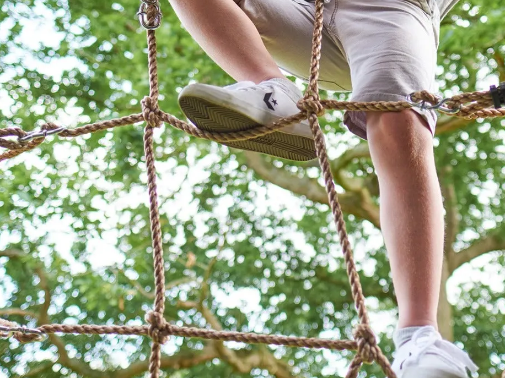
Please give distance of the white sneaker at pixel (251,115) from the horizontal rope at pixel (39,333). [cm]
It's about 46.6 cm.
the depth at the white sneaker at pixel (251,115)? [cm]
204.8 cm from the camera.
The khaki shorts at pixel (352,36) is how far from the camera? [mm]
That's 2245 mm.
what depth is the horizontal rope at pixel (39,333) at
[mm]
It's 2051 mm away.
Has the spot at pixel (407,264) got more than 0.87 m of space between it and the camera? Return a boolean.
true
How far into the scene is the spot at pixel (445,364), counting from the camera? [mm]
1881 mm.
